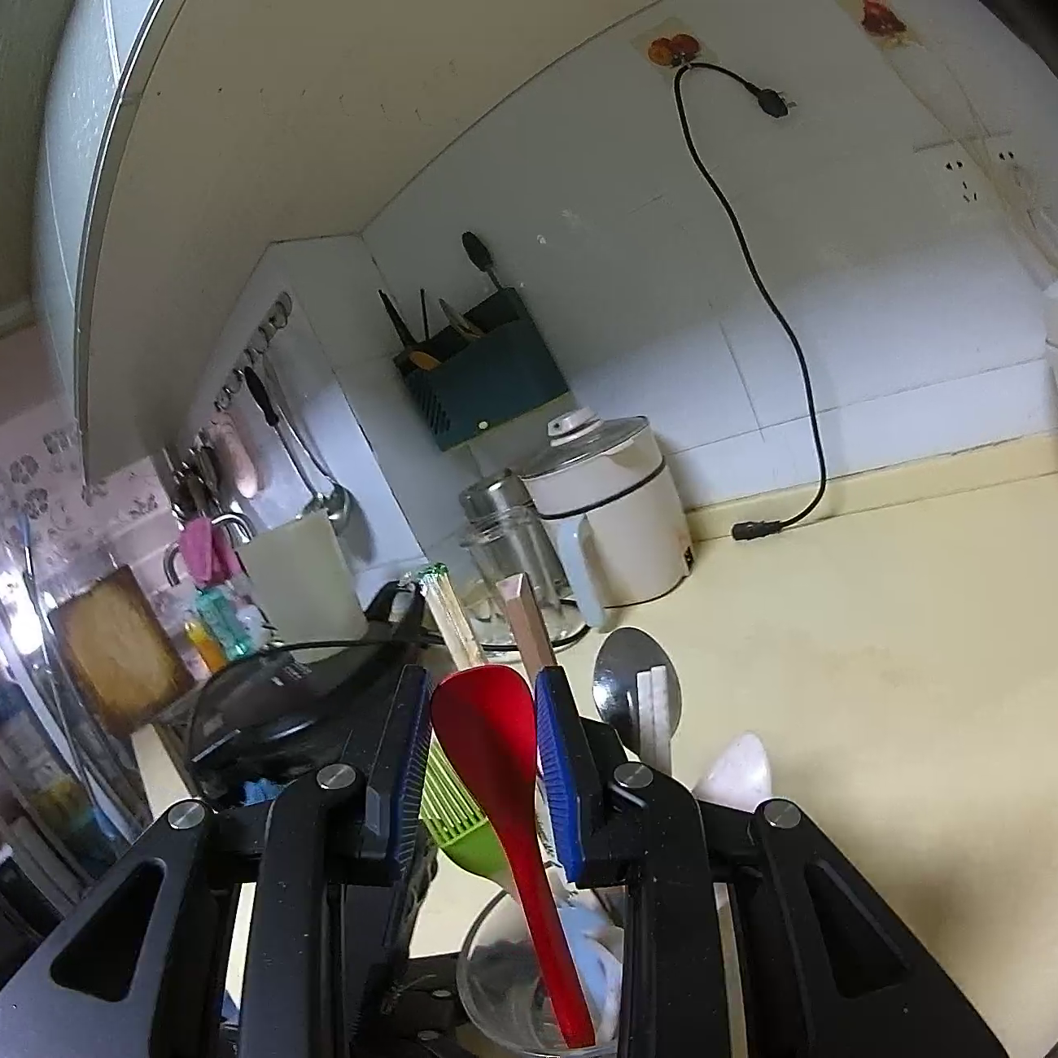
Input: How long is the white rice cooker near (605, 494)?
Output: around 23.3 cm
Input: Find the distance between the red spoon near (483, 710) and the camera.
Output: around 12.3 cm
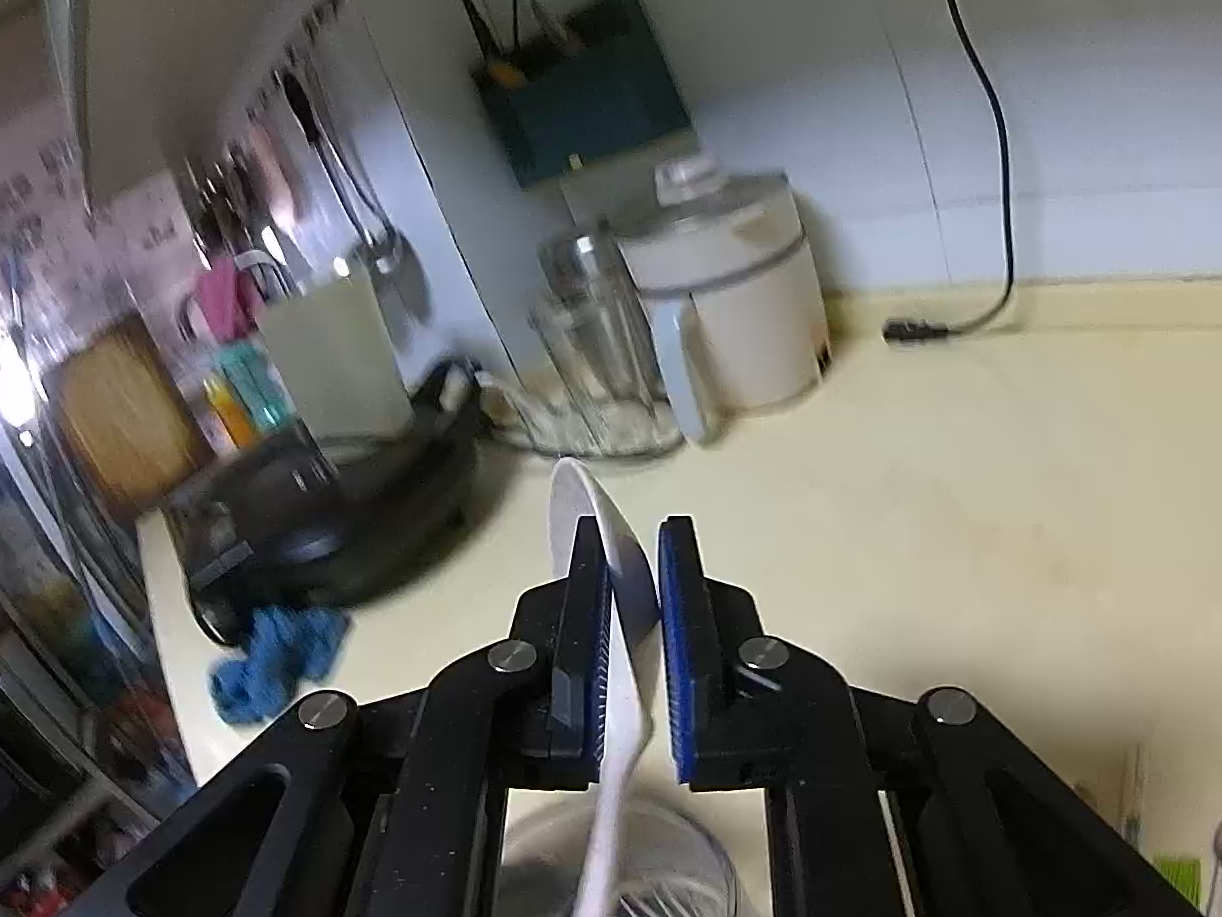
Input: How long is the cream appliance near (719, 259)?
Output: around 23.2 cm
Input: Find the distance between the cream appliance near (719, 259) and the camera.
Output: around 48.6 cm
